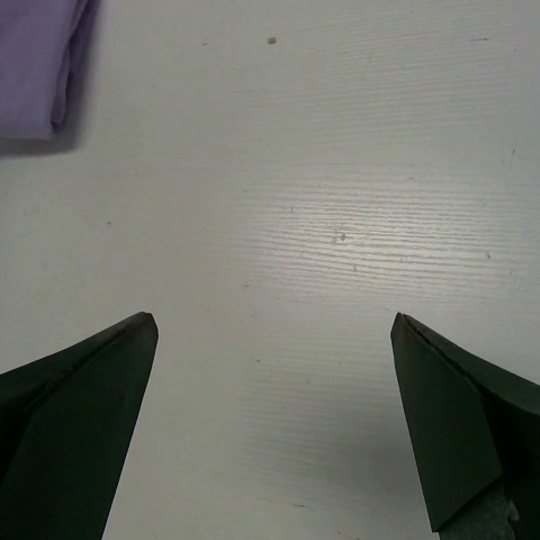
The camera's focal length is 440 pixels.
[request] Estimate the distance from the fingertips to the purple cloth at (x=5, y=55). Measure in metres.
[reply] 0.358 m away.
